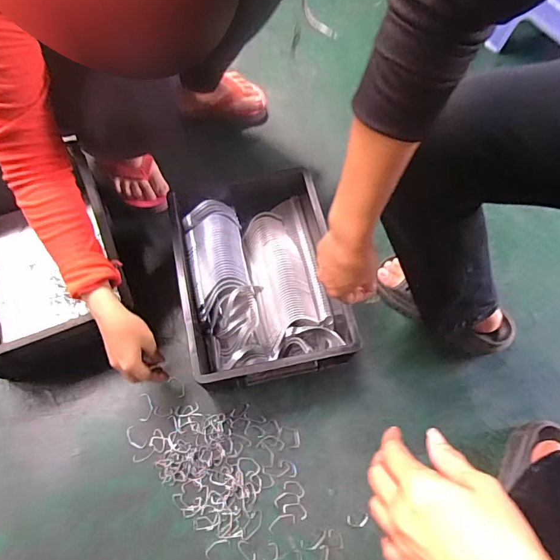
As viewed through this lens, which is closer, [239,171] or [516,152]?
[516,152]

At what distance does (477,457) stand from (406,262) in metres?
0.360

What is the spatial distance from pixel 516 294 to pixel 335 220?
21.35 inches

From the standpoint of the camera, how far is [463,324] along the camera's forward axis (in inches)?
25.06

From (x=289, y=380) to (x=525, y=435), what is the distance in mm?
373

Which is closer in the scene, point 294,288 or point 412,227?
point 412,227

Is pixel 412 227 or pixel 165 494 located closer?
pixel 412 227

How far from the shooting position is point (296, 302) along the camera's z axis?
0.677m

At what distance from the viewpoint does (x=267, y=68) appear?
99.1 centimetres

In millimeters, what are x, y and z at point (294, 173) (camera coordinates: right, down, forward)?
(25, -184, 729)

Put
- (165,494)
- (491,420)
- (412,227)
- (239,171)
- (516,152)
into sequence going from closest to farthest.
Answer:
1. (516,152)
2. (412,227)
3. (165,494)
4. (491,420)
5. (239,171)

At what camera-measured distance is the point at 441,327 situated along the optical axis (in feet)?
2.091

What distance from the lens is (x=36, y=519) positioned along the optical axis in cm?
60.0

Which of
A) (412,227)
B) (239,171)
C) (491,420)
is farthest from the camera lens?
(239,171)

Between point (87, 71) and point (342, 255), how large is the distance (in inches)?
14.15

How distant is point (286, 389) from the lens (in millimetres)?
702

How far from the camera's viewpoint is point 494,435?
67.0cm

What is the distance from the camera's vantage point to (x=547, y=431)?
2.090ft

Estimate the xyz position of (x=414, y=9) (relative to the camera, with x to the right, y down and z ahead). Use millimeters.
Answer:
(83, -166, 260)

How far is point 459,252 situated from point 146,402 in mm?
522

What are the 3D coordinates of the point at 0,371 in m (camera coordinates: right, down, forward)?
(-0.423, 0.139, 0.629)

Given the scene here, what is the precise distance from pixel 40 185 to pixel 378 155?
42.2 cm

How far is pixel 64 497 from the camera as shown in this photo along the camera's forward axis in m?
0.615
